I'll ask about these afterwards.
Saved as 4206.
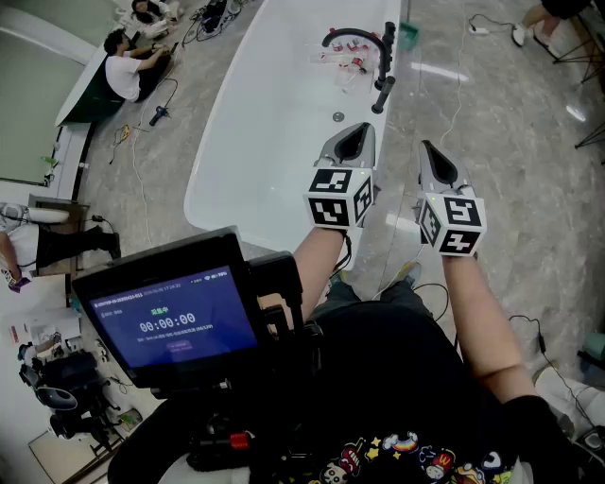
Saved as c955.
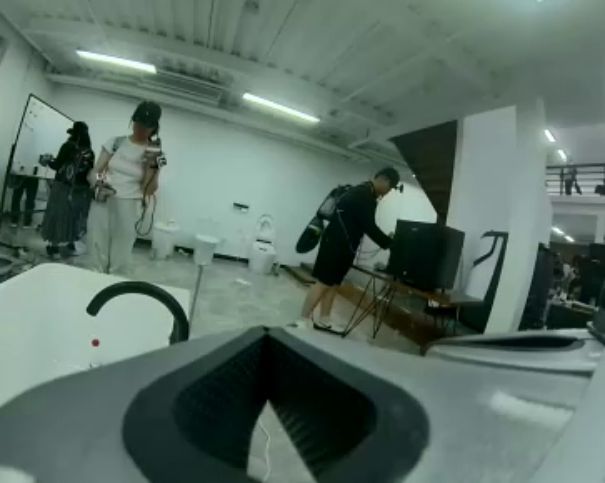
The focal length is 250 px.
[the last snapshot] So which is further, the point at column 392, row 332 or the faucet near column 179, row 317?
the point at column 392, row 332
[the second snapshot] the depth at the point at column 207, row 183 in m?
around 3.93 m
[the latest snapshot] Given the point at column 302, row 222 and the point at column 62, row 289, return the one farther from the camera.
the point at column 302, row 222
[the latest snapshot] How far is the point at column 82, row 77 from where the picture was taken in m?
around 2.43 m
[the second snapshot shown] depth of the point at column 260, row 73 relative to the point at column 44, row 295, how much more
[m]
around 1.84 m
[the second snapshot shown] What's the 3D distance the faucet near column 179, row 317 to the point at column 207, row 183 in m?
around 3.90 m
